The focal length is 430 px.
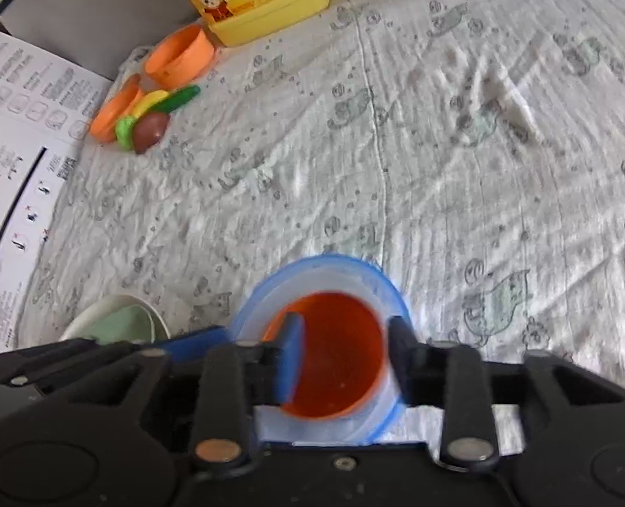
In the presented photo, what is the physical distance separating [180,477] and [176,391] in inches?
1.37

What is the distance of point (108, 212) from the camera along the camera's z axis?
431 millimetres

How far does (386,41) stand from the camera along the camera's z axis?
1.146 feet

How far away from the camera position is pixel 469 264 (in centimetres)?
22.5

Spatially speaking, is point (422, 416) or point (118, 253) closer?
point (422, 416)

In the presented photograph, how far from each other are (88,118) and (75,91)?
0.237 feet

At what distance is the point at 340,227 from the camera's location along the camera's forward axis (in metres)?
0.28

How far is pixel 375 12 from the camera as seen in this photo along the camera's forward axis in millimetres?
370

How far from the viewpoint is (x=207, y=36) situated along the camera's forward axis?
51.5 centimetres

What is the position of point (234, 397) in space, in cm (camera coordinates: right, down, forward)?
(-1.4, 2.6, 7.4)

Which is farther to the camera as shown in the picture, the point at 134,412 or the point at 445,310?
the point at 445,310

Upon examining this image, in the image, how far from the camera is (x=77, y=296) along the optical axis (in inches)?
15.32

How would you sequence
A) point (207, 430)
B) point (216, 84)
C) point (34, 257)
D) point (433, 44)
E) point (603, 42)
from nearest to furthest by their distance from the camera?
point (207, 430)
point (603, 42)
point (433, 44)
point (216, 84)
point (34, 257)

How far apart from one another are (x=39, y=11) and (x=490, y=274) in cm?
84.3

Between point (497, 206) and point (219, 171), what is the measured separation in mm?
234

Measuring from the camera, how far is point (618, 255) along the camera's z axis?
183 mm

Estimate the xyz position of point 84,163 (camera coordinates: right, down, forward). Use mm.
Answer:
(-318, -118, 526)

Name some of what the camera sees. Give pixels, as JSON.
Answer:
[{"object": "orange bowl", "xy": [339, 360]}]
